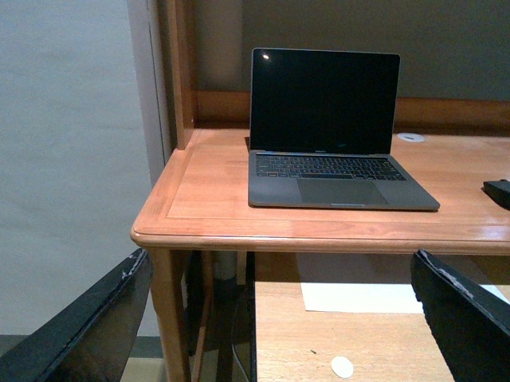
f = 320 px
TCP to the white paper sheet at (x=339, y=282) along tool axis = 227 mm
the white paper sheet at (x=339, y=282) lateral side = right
